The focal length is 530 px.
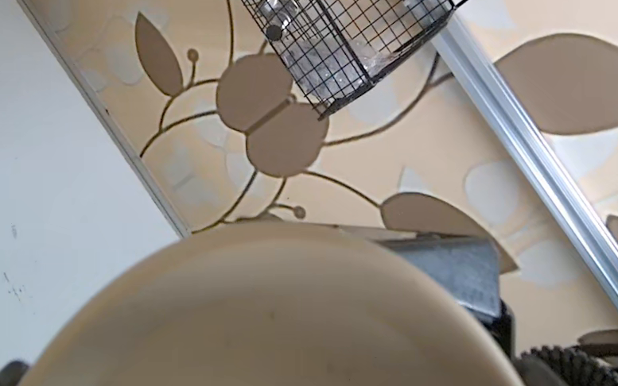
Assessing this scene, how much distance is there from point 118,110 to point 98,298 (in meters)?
0.699

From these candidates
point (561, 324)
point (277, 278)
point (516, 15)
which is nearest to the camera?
point (277, 278)

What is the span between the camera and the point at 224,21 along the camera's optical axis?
0.610m

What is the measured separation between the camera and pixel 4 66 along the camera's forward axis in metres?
0.585

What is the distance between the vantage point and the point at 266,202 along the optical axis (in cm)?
69.8

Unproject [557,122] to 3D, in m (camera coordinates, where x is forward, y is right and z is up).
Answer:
(0.518, 0.234, 0.067)

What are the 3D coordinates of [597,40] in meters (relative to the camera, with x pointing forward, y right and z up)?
(0.476, 0.256, 0.130)

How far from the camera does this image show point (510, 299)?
0.624 metres

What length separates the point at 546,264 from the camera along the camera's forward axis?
59.1 cm

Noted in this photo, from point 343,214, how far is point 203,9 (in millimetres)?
289

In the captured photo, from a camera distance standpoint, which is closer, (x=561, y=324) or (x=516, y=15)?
(x=516, y=15)

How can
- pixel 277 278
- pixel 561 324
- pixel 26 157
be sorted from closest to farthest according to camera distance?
pixel 277 278
pixel 26 157
pixel 561 324

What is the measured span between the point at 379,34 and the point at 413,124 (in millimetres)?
107

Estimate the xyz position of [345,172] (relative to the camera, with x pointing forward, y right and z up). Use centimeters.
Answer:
(63.7, 4.1, 2.7)

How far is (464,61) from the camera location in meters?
0.505

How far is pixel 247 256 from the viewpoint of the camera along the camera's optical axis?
0.279ft

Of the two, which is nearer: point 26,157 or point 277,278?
point 277,278

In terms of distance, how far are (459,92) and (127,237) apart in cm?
40.4

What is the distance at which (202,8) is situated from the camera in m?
0.614

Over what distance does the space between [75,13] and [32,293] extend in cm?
36.2

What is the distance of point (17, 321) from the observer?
0.508 m

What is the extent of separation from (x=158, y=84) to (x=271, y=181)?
19.3 centimetres
